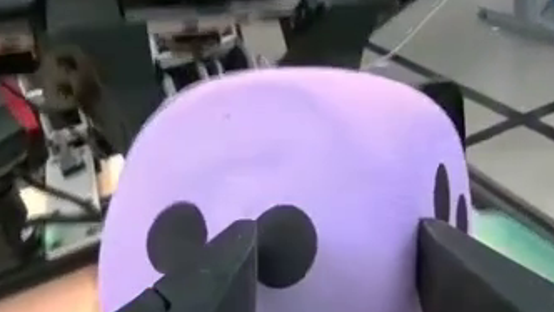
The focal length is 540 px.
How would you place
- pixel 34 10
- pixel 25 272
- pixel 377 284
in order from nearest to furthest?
pixel 377 284 < pixel 34 10 < pixel 25 272

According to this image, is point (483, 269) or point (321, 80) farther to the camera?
point (321, 80)

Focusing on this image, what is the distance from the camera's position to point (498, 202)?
41.4 cm

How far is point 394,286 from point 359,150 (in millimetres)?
26

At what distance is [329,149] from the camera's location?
4.20 inches

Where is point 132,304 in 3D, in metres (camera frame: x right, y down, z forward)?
(-0.019, 0.019, 0.071)

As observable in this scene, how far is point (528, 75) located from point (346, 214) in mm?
2495

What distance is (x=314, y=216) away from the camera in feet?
0.344

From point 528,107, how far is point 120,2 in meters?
2.223

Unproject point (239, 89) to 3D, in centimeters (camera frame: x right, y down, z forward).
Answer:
(-0.8, -1.4, 11.5)

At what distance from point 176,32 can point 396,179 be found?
0.283 ft

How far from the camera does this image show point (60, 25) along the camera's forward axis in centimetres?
15.1

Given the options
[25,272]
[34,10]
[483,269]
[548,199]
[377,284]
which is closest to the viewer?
[483,269]

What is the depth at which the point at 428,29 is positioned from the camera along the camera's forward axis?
300.8 cm

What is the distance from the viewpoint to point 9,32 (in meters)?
0.154

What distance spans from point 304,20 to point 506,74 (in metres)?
2.428

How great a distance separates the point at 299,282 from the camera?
0.341ft

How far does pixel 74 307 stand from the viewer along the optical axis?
16.54 inches

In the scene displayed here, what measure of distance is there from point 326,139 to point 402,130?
0.017 meters

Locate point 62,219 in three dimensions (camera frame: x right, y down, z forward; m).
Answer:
(-0.182, 0.054, 0.461)

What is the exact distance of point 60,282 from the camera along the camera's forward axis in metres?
0.450

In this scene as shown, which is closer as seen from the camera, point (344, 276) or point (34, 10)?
point (344, 276)

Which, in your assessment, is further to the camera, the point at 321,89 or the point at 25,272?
the point at 25,272
